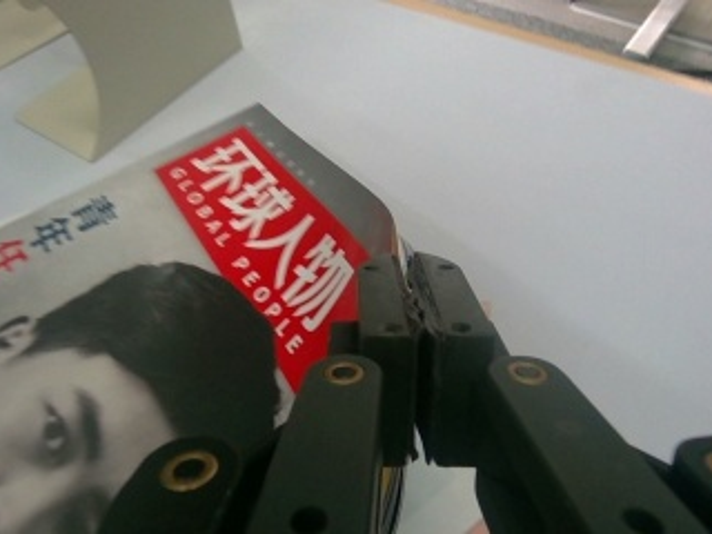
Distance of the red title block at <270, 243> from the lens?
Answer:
8.1 inches
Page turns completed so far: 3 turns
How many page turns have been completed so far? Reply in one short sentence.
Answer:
So far, 3 page turns have been completed.
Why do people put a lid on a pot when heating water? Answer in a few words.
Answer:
To heat it faster
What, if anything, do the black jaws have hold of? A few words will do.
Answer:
The edge of a magazine
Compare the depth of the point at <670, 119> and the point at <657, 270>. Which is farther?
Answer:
the point at <670, 119>
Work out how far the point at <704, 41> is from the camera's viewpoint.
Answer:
55.5 inches
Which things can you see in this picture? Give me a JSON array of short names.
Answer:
["magazine", "black gripper", "white tabletop", "curved beige object"]
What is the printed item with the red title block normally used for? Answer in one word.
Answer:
Reading
